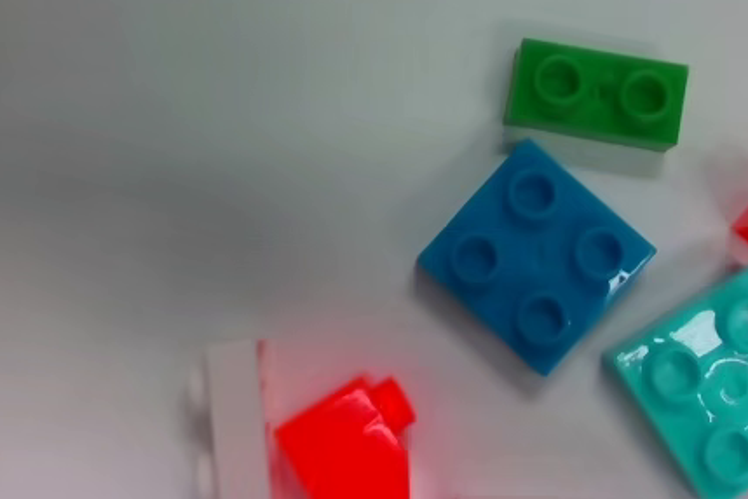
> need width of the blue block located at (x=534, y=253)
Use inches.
Just about 1.2 in.
